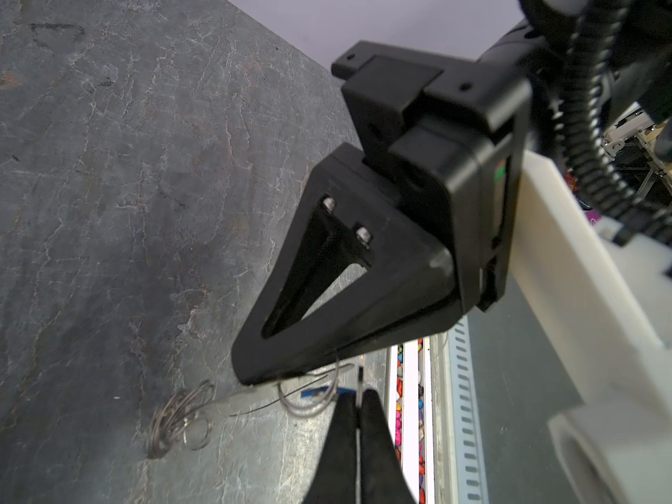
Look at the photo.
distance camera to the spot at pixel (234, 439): 21.9cm
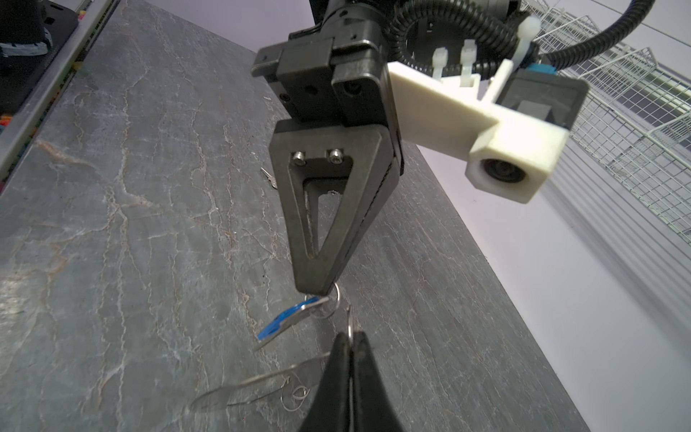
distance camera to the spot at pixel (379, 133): 11.4cm
